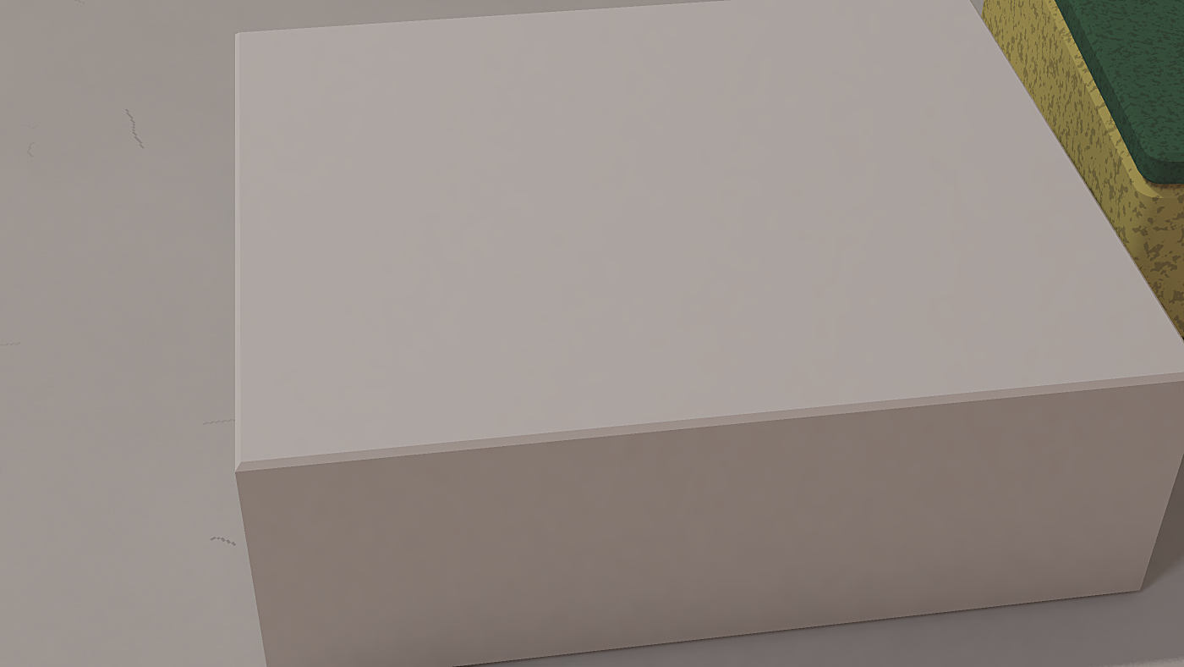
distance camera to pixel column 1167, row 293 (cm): 29.4
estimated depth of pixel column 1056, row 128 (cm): 32.3
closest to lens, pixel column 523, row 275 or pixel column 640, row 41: pixel column 523, row 275
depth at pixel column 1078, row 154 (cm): 31.1
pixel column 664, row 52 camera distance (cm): 29.0
